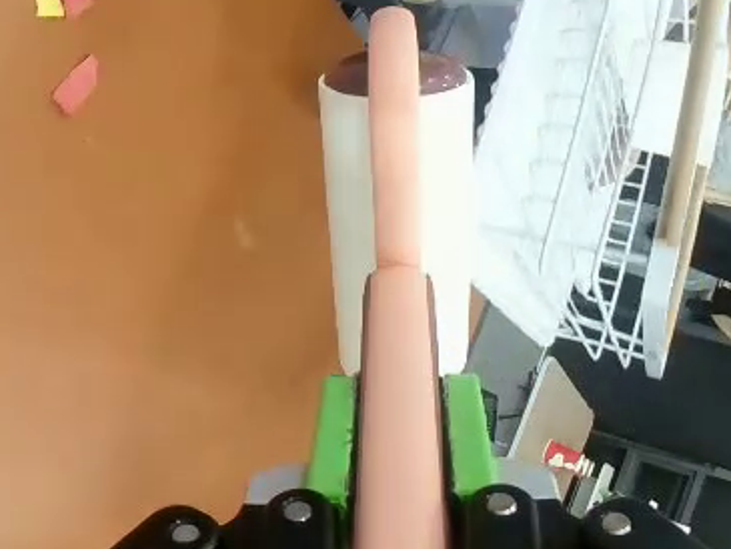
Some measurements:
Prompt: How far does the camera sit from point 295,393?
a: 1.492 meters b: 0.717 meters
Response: b

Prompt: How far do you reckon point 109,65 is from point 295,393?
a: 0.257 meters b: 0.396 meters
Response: b

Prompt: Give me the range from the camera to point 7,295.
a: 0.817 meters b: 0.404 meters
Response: b

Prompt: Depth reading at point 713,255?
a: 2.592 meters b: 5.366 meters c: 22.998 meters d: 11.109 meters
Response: a

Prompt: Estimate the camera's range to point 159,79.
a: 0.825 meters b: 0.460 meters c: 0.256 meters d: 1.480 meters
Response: b

